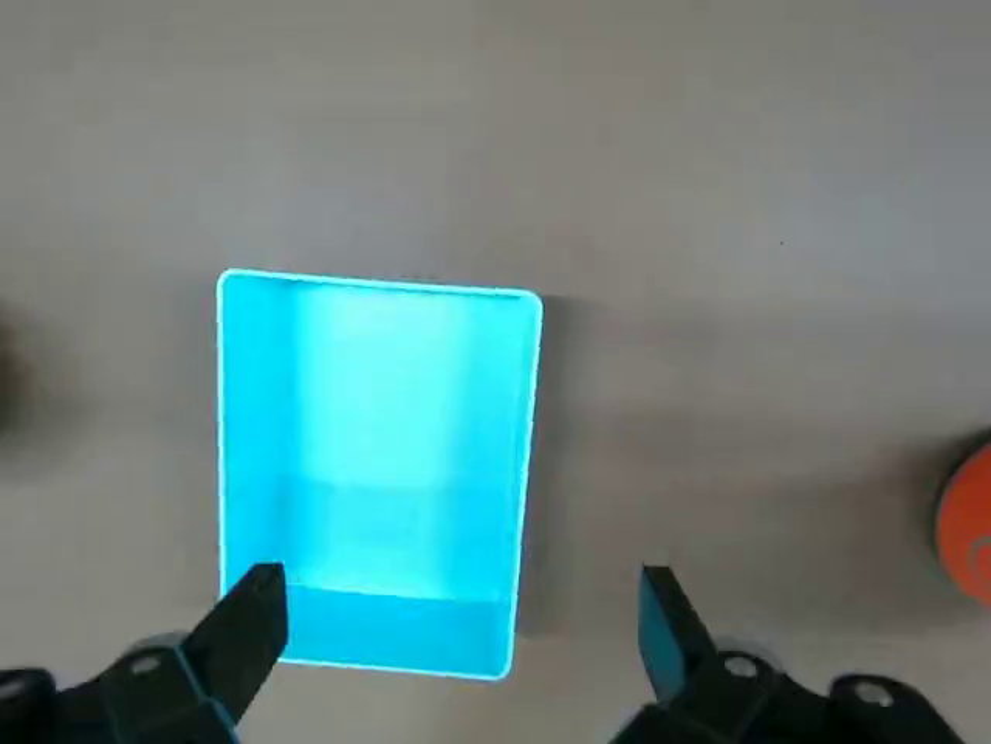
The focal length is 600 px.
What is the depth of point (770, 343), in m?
0.546
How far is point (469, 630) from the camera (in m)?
0.552
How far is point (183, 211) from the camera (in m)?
0.534
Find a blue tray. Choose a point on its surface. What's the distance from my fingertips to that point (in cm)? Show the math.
Where the fingertips would meet: pixel (466, 575), depth ≈ 15.6 cm
Blue tray: pixel (377, 399), depth ≈ 56.0 cm
Forward = object depth − fingertip depth = 56.0 − 15.6 = 40.4 cm
Right of the fingertips ≈ -10.4 cm
Down from the fingertips ≈ -3.3 cm
Straight-line distance = √(forward² + right² + down²) = √(40.4² + (-10.4)² + (-3.3)²) = 41.8 cm
